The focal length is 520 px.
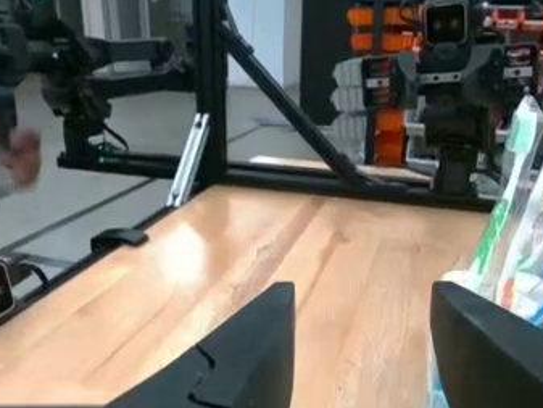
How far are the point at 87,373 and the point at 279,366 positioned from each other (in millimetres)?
346

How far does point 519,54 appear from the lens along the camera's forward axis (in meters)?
0.511

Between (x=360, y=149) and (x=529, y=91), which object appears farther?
(x=360, y=149)

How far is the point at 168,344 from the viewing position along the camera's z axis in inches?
16.45

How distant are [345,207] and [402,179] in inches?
4.52

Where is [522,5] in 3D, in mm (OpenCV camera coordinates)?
(987, -777, 1963)

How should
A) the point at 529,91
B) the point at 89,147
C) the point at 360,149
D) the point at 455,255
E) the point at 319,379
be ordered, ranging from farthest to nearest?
the point at 360,149 > the point at 89,147 > the point at 455,255 > the point at 529,91 > the point at 319,379

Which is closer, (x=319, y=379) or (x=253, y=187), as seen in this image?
(x=319, y=379)

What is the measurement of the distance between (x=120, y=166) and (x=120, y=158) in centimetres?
2.1

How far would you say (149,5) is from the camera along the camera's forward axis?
16.089ft

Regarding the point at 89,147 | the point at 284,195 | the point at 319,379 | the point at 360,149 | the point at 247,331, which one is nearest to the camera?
the point at 247,331

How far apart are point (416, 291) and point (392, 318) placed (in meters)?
0.057

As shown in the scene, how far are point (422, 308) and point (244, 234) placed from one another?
0.244 meters

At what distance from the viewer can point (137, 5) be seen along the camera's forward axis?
16.098ft

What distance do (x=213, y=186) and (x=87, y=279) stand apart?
315 millimetres

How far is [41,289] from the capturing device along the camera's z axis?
500 millimetres

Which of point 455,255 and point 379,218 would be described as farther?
point 379,218

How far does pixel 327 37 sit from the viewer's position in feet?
13.038

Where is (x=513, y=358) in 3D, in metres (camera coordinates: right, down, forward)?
(0.033, 0.021, 0.068)

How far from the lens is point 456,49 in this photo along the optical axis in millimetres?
536

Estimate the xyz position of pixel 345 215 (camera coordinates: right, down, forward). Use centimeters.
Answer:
(10.0, 1.5, 68.5)

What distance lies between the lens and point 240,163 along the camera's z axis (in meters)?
0.849

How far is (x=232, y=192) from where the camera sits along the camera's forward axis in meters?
0.774
